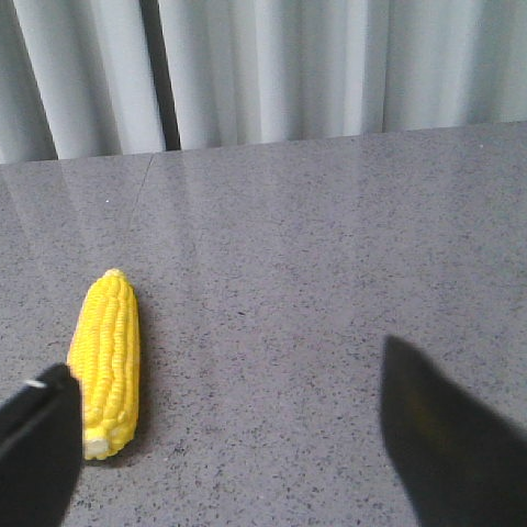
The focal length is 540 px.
Question: If the gripper were to line up with the corn, would it shift left or right?
Answer: left

